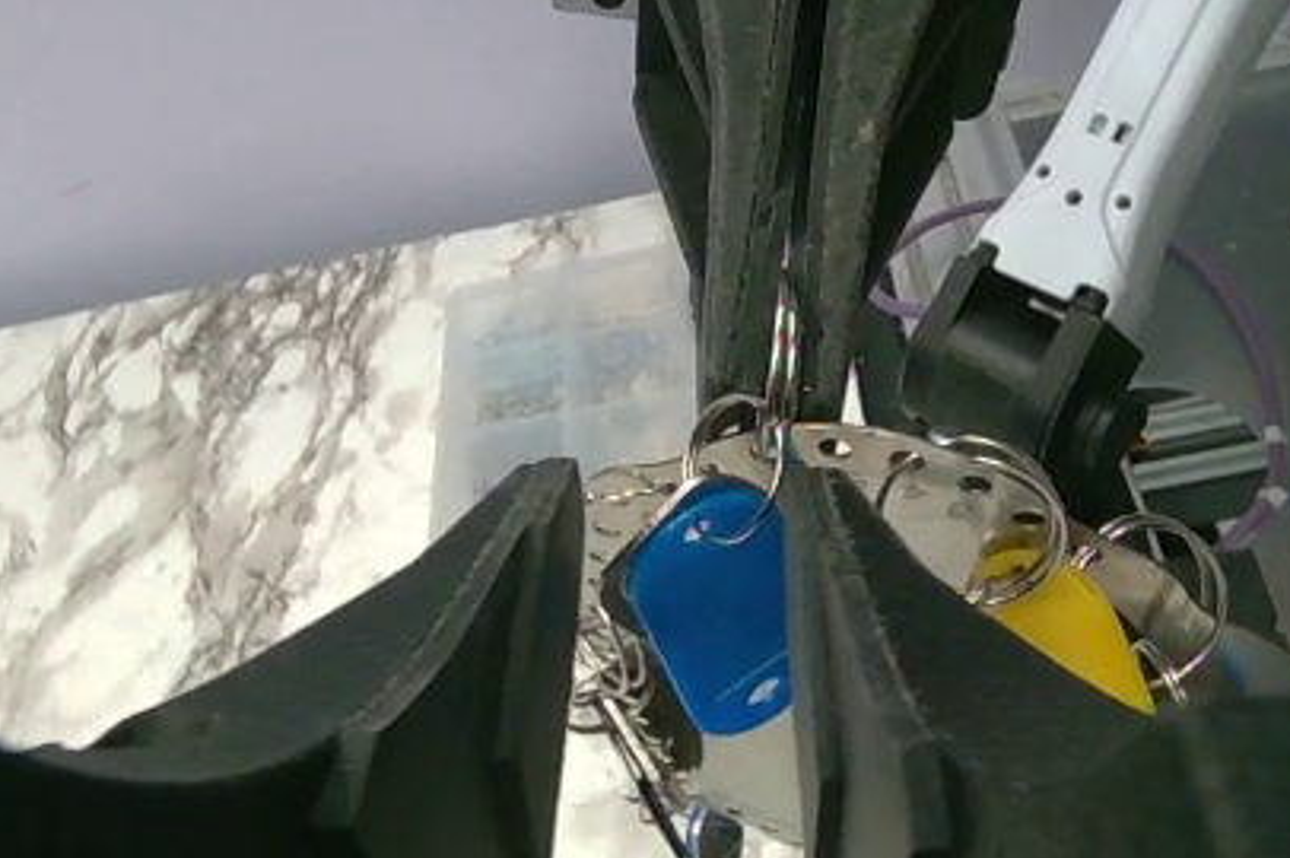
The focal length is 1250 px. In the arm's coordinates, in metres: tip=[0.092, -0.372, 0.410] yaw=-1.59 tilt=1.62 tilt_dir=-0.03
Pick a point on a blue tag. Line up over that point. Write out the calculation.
Blue tag: pixel (710, 595)
Spot straight below the gripper: (694, 527)
Error right in the image ≈ 0.001 m
Error up in the image ≈ -0.007 m
Image right, in the arm's axes = (cos(yaw), sin(yaw)) = (cos(-1.59), sin(-1.59)) = (-0.019, -1.000)
Image up, in the arm's axes = (-sin(yaw), cos(yaw)) = (1.000, -0.019)
Move = error right × image right + error up × image up = 0.001 × (-0.019, -1.000) + (-0.007) × (1.000, -0.019) = (-0.007, -0.001) m
Goal = tip + move = (0.092, -0.372) + (-0.007, -0.001) = (0.085, -0.373) m
Length of the move = √((-0.007)² + (-0.001)²) = 0.007 m
Lined up before moving (within 0.02 m)? 0.007 < 0.02, so yes
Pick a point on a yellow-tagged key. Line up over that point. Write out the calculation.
Yellow-tagged key: pixel (1062, 618)
Spot straight below the gripper: (694, 527)
Error right in the image ≈ 0.043 m
Error up in the image ≈ -0.007 m
Image right, in the arm's axes = (cos(yaw), sin(yaw)) = (cos(-1.59), sin(-1.59)) = (-0.019, -1.000)
Image up, in the arm's axes = (-sin(yaw), cos(yaw)) = (1.000, -0.019)
Move = error right × image right + error up × image up = 0.043 × (-0.019, -1.000) + (-0.007) × (1.000, -0.019) = (-0.008, -0.043) m
Goal = tip + move = (0.092, -0.372) + (-0.008, -0.043) = (0.084, -0.415) m
Length of the move = √((-0.008)² + (-0.043)²) = 0.044 m
Lined up before moving (within 0.02 m)? 0.044 ≥ 0.02, so no
